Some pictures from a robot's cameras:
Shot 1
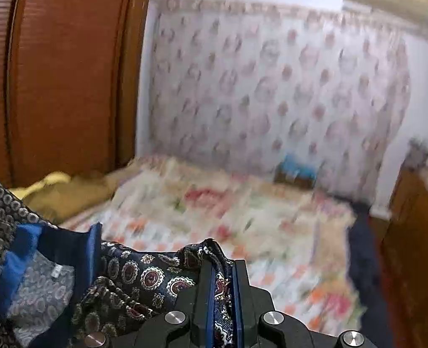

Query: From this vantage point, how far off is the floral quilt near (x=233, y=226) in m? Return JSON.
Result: {"value_m": 1.13}
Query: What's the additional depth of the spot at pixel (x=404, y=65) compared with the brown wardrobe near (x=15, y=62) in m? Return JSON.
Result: {"value_m": 0.89}
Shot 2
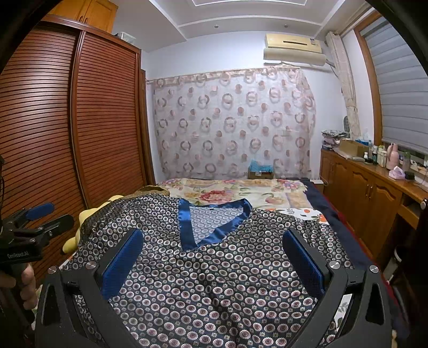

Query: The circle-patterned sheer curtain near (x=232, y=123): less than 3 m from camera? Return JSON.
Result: {"value": true}
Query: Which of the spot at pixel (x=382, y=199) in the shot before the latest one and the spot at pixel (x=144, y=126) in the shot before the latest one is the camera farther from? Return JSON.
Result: {"value": "spot at pixel (x=144, y=126) in the shot before the latest one"}
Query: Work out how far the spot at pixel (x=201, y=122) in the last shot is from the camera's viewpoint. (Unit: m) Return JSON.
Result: {"value_m": 2.19}
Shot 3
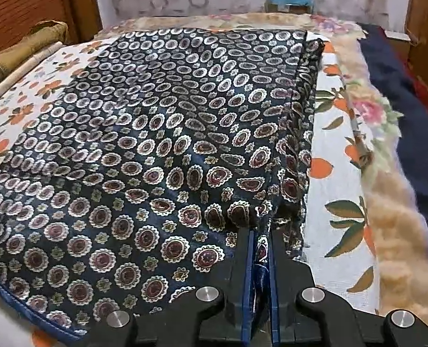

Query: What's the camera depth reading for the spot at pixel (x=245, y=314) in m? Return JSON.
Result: {"value_m": 0.08}
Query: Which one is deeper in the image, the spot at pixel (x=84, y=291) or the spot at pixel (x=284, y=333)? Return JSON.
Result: {"value": "spot at pixel (x=84, y=291)"}
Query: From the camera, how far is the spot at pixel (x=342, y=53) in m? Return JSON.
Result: {"value_m": 1.00}
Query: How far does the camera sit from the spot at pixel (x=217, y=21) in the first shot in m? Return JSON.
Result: {"value_m": 2.06}
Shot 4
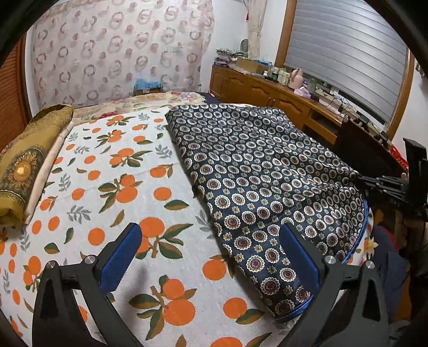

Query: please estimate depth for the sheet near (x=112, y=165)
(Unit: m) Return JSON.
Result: {"value_m": 0.21}
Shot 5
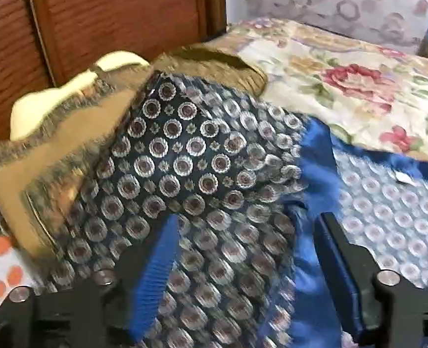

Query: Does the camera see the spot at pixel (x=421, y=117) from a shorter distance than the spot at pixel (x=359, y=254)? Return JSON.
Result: {"value": false}
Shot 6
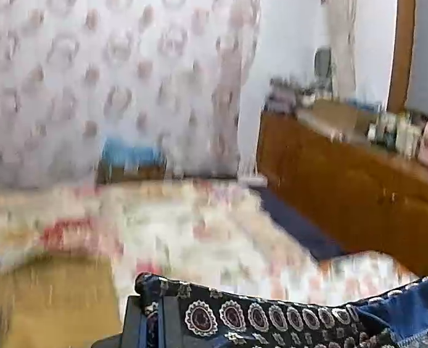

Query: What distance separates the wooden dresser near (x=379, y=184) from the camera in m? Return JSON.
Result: {"value_m": 1.71}
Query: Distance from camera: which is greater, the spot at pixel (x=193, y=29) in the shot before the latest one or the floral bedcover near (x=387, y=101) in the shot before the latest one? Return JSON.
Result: {"value": "spot at pixel (x=193, y=29) in the shot before the latest one"}
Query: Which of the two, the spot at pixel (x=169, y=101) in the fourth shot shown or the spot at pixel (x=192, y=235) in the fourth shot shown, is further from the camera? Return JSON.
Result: {"value": "spot at pixel (x=169, y=101) in the fourth shot shown"}
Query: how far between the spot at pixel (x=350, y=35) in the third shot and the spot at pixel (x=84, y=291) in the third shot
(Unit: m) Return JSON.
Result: {"value_m": 1.38}
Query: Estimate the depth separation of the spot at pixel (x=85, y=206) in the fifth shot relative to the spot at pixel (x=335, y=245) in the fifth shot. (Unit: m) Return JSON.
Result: {"value_m": 0.12}
